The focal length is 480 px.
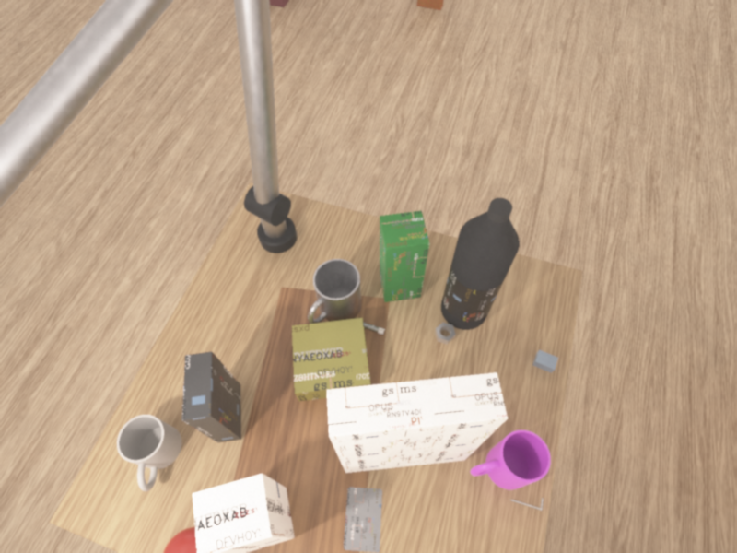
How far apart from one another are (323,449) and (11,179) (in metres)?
0.563

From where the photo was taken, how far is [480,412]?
513mm

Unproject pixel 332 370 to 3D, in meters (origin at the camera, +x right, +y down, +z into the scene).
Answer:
(-0.060, 0.155, 0.791)

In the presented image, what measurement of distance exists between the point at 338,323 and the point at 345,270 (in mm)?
99

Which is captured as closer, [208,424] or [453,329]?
[208,424]

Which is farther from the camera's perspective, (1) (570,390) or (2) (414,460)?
(1) (570,390)

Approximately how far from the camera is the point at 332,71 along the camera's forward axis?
84.84 inches

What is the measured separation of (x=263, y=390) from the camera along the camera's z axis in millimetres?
829

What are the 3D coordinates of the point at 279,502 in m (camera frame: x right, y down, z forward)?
(-0.124, 0.316, 0.666)

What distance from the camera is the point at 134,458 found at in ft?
2.445

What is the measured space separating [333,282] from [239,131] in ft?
4.349

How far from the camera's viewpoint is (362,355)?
0.803 metres

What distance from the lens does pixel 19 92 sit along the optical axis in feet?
6.968

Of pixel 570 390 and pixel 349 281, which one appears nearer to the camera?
pixel 349 281

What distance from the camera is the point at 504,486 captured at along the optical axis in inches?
28.66

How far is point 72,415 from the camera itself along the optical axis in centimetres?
141.9

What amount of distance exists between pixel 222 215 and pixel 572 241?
127.1 cm
